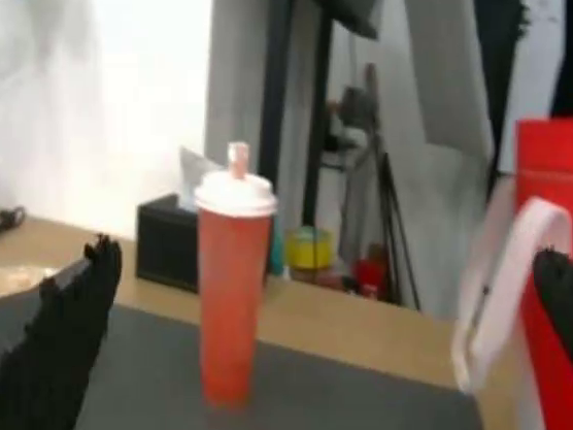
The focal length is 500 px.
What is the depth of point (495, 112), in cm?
185.1
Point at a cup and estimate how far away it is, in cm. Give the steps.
Position in the image: (236, 201)
Endpoints: (199, 274), (264, 272)
Size in pixels = √((264 - 199)² + (274 - 272)²) = 65 px
Actual size ≈ 6.9 cm
Depth = focal length × actual size / size in pixels = 500 × 6.9 / 65 = 53.1 cm
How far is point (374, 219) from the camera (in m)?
3.137
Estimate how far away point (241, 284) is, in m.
0.529
